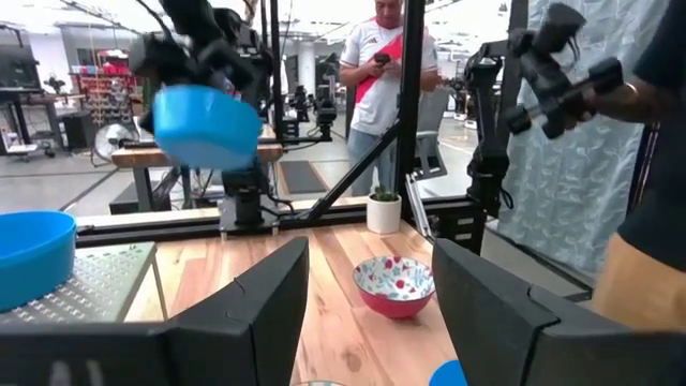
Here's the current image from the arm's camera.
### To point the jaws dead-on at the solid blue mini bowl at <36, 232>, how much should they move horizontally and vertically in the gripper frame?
13.0 inches to the left, then 4.0 inches down

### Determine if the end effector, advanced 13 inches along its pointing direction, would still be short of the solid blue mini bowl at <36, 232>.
No

